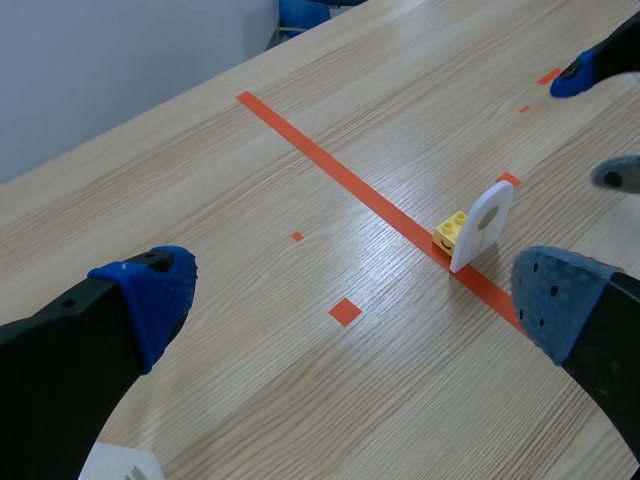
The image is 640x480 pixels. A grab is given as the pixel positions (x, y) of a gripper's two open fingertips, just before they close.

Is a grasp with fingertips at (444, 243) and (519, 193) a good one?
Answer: Yes

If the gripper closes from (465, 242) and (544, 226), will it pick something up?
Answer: No

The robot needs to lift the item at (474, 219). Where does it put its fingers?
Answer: [[450, 213], [513, 227]]

